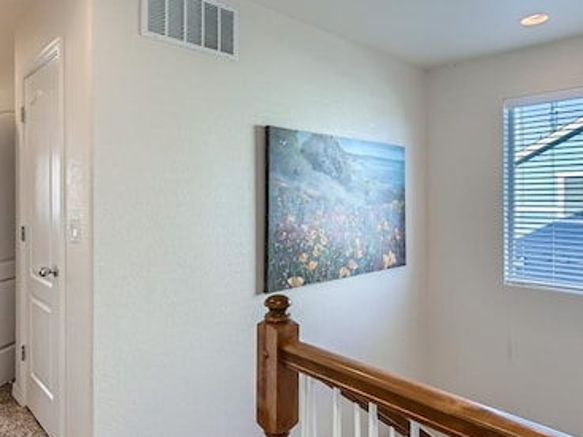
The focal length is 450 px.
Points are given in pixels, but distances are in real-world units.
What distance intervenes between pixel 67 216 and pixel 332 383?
1.49 meters

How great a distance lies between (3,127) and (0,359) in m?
1.52

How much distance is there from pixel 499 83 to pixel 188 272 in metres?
2.58

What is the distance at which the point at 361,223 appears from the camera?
3.08m

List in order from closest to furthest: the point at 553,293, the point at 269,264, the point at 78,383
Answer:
the point at 78,383
the point at 269,264
the point at 553,293

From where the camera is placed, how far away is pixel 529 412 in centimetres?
318

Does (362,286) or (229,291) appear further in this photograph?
(362,286)

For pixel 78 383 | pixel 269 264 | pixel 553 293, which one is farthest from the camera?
pixel 553 293

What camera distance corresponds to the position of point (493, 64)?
127 inches

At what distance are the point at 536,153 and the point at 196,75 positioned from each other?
7.80ft

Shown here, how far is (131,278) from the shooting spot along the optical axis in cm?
198

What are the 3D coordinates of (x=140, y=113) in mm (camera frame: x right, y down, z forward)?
(-671, -471, 1995)

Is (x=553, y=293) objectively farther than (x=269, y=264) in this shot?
Yes

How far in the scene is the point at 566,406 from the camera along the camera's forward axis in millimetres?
2985

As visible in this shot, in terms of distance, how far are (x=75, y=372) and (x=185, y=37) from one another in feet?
5.29

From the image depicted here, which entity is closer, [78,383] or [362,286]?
[78,383]

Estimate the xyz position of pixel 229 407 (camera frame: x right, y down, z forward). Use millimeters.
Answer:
(-318, 972, 2377)

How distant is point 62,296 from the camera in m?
2.15

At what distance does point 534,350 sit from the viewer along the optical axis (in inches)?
123

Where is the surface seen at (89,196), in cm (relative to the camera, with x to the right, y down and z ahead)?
(-84, -10, 188)

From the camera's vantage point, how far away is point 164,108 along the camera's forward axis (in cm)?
207

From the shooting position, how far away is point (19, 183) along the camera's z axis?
2.80 meters

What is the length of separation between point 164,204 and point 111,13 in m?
0.85
